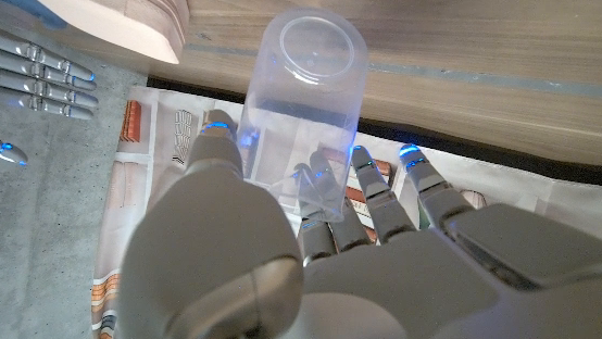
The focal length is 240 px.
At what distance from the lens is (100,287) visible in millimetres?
703

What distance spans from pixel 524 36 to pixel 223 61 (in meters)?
0.357

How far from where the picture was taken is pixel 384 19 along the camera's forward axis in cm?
17.8

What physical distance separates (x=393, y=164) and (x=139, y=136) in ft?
2.253

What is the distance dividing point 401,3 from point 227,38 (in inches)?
8.11

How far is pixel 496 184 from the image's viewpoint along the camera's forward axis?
38.3 centimetres

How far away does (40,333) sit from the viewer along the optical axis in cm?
74.4

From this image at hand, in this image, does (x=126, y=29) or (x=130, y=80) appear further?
(x=130, y=80)

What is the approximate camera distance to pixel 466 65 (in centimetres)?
20.5

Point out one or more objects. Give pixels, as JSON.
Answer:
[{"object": "measuring cup", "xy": [304, 108]}]

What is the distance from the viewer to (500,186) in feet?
1.253

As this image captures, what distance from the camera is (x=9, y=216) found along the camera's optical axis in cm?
63.2

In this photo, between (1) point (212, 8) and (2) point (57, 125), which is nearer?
(1) point (212, 8)

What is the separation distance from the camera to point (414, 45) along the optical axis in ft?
0.648

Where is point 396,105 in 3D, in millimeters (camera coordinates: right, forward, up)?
(134, 352, 82)

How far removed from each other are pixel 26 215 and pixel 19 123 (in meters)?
0.242

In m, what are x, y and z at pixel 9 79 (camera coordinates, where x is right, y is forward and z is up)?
(-0.355, 0.290, 0.099)

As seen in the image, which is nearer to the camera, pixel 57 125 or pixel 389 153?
pixel 389 153
